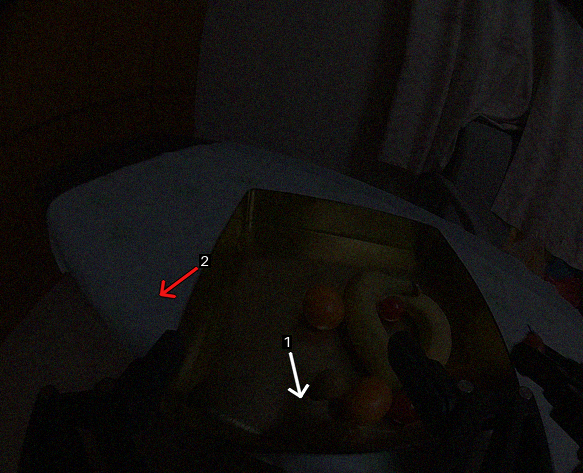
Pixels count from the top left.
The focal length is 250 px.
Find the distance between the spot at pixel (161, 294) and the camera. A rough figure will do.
The spot at pixel (161, 294) has a depth from the camera of 22 cm.
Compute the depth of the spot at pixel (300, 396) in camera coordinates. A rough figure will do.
Looking through the camera, the spot at pixel (300, 396) is about 16 cm away.
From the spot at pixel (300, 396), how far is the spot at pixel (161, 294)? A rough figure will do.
As the crow flies, the spot at pixel (300, 396) to the spot at pixel (161, 294) is 16 cm.
